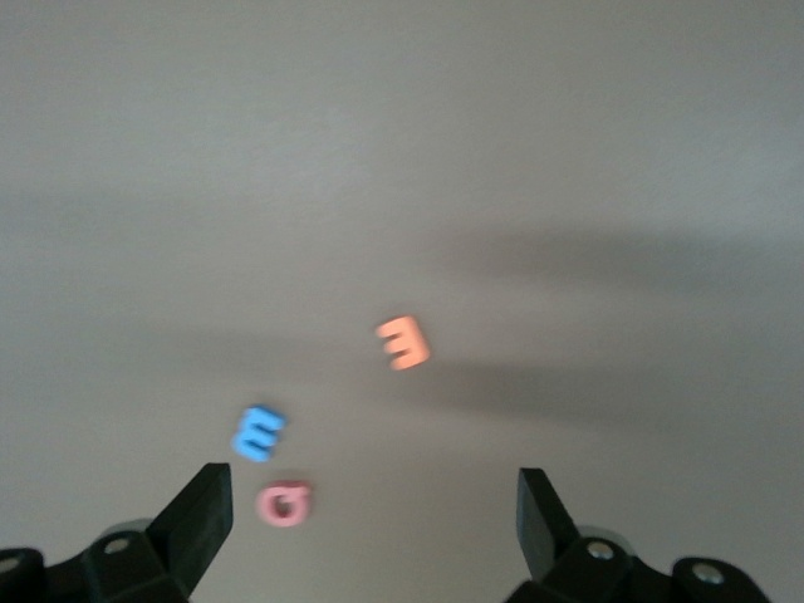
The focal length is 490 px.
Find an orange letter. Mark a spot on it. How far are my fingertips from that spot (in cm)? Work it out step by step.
Where the fingertips would meet: pixel (375, 490), depth: about 16.4 cm
Orange letter: pixel (406, 342), depth: about 30.9 cm
Ahead = object depth - fingertip depth = 30.9 - 16.4 = 14.5 cm
Right of the fingertips: about 1.1 cm
Down from the fingertips: about -4.0 cm
Total distance = sqrt(ahead^2 + right^2 + down^2) = sqrt(14.5^2 + 1.1^2 + (-4.0)^2) = 15.1 cm
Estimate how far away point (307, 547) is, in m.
0.356
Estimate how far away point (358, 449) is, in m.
0.336
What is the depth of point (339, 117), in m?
0.292
